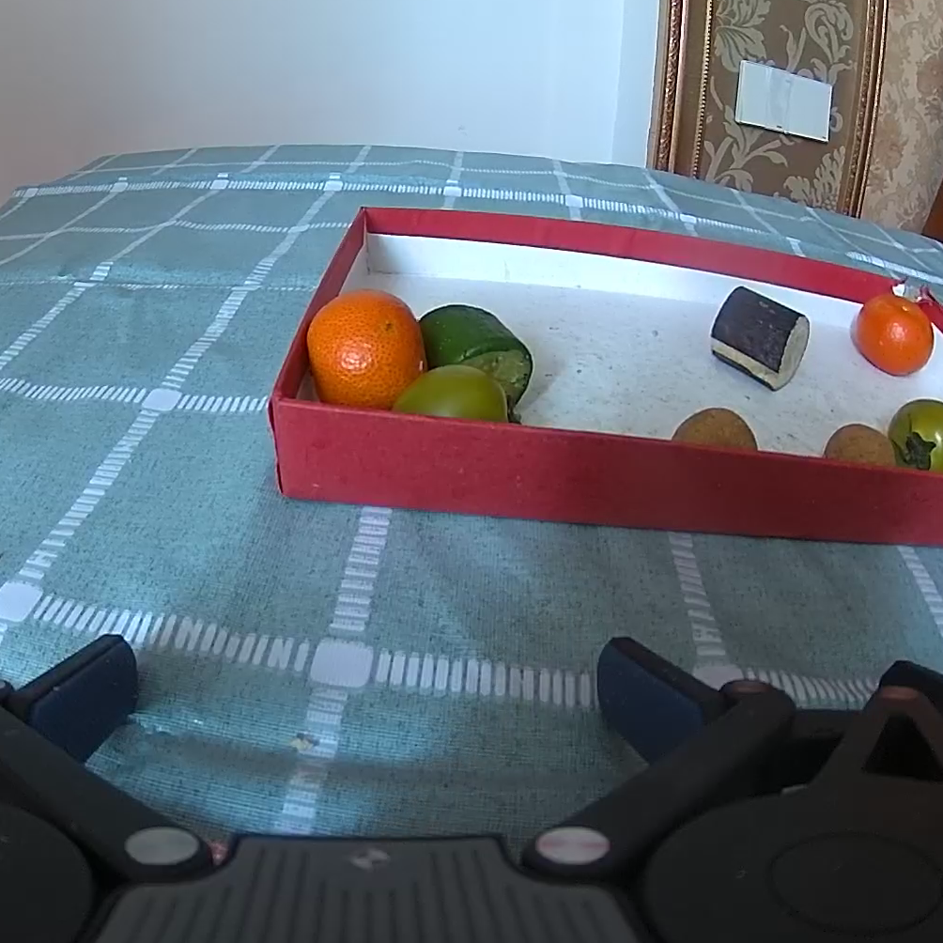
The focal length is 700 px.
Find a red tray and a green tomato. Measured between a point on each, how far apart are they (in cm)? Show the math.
Red tray: pixel (342, 455), depth: about 19.0 cm
Green tomato: pixel (457, 391), depth: about 19.0 cm
Gap in the image plane: about 3.6 cm
Depth gap = 19.0 - 19.0 = 0.0 cm
Total distance = sqrt(gap in the image plane^2 + depth gap^2) = sqrt(3.6^2 + 0.0^2) = 3.6 cm
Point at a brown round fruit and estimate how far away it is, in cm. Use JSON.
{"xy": [713, 425], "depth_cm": 19.1}
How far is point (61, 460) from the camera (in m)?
0.221
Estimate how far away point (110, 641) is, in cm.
13.2
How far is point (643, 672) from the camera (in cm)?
11.6
